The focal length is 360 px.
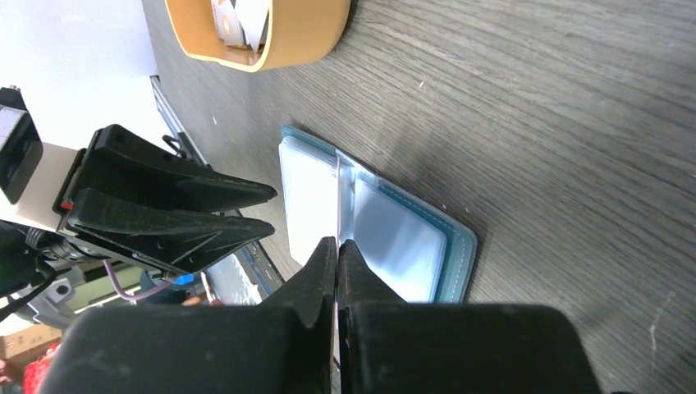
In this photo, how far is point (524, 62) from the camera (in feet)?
0.345

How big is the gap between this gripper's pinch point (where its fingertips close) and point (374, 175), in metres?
0.048

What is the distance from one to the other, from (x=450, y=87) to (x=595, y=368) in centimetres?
10.8

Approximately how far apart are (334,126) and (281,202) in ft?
0.430

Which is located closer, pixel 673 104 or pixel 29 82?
pixel 673 104

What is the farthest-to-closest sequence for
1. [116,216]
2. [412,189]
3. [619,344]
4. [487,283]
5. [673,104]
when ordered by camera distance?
1. [116,216]
2. [412,189]
3. [487,283]
4. [619,344]
5. [673,104]

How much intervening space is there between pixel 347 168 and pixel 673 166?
0.433ft

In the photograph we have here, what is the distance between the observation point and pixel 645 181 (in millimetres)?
89

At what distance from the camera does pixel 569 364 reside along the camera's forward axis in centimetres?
3.0

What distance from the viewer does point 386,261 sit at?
18.0cm

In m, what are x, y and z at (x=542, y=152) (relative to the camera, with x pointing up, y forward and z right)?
(0.015, 0.109, 0.061)

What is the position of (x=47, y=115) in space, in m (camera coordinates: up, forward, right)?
(0.160, 0.653, -0.552)

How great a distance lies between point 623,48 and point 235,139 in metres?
0.342

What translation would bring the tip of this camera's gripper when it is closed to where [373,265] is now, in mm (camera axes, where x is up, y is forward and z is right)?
(-16, 41, 19)

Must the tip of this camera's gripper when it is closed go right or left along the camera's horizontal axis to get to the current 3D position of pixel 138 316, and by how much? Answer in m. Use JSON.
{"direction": "left", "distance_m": 0.016}

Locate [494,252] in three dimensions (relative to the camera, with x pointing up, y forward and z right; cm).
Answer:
(-2.0, 13.6, 5.8)

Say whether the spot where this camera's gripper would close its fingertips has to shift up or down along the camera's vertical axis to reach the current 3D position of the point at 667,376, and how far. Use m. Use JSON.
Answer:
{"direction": "down", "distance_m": 0.031}

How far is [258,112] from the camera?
0.297 m

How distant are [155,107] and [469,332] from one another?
865mm

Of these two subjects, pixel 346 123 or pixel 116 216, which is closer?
pixel 346 123

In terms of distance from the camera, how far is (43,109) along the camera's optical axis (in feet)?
2.114

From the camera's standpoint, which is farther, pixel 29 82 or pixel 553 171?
pixel 29 82

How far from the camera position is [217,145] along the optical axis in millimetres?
450

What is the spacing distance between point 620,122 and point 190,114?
54.0cm

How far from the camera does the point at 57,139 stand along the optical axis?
0.686 meters

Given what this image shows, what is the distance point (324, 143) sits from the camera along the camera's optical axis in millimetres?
214

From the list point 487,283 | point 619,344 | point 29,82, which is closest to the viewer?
point 619,344
